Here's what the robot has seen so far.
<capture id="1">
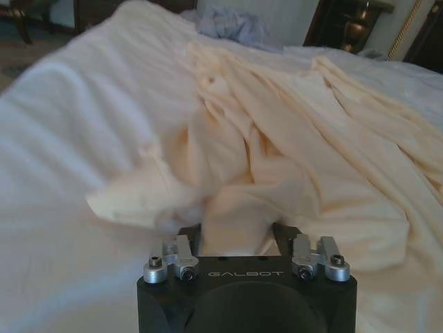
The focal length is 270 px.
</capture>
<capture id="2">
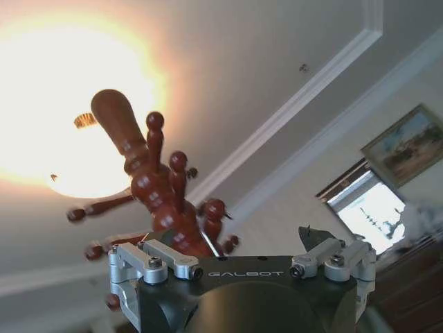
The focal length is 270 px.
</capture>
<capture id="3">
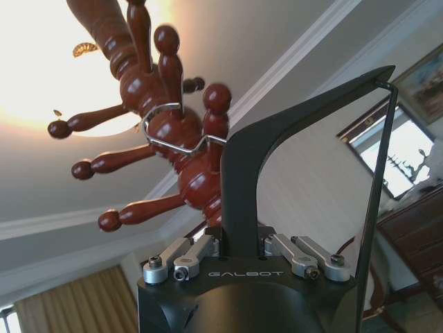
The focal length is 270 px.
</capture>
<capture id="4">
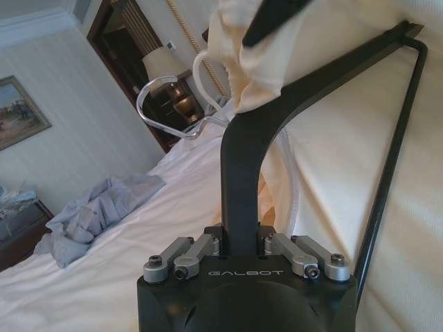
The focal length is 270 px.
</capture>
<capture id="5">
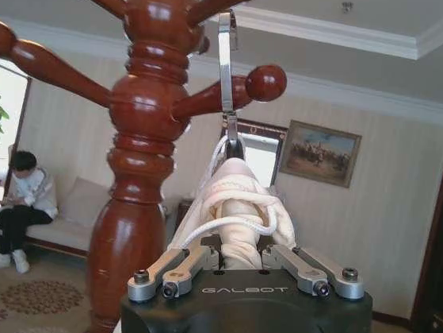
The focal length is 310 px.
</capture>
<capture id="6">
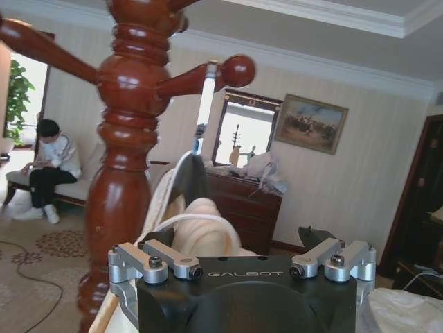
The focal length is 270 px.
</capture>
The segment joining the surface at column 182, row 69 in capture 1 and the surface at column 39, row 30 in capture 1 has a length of 130.8 inches.
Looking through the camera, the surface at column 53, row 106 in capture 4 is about 118.3 inches away.
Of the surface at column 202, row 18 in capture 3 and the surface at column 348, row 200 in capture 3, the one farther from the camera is the surface at column 348, row 200 in capture 3.
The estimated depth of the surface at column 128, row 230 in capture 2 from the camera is 118.2 inches.
